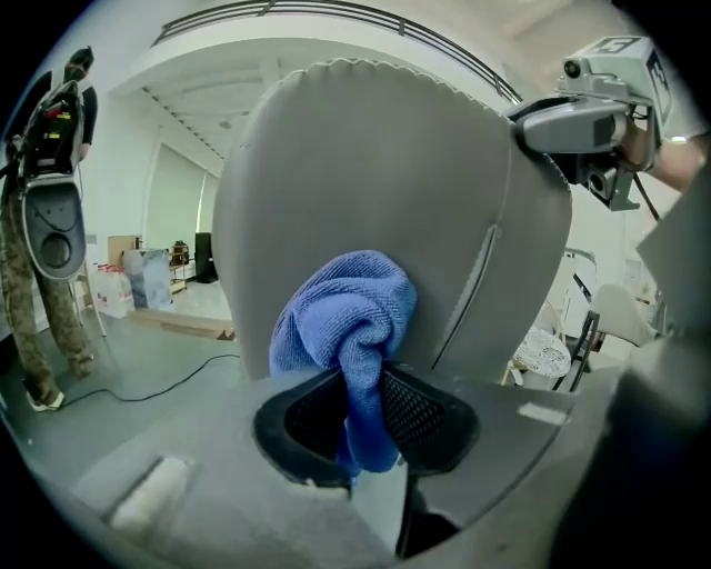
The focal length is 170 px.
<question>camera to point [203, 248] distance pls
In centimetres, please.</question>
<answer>265.3 centimetres</answer>
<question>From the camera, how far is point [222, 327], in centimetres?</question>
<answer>130.7 centimetres</answer>
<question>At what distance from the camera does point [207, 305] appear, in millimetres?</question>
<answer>1967 millimetres</answer>
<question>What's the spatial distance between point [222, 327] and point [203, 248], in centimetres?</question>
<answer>251.1 centimetres</answer>
